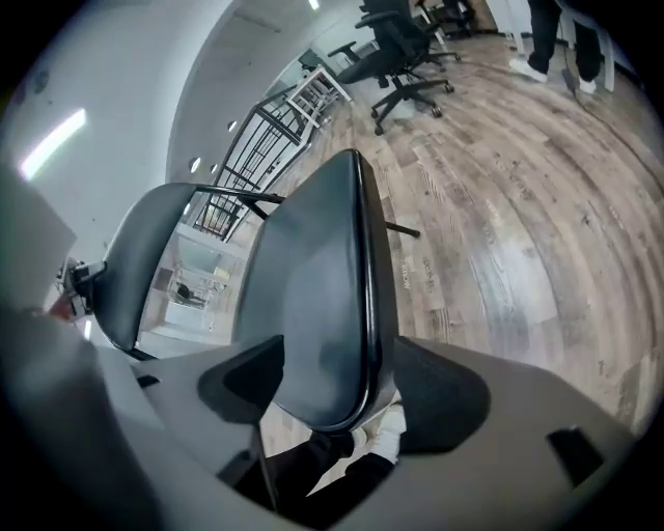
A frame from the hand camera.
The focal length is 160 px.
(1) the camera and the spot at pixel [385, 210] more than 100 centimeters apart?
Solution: nope
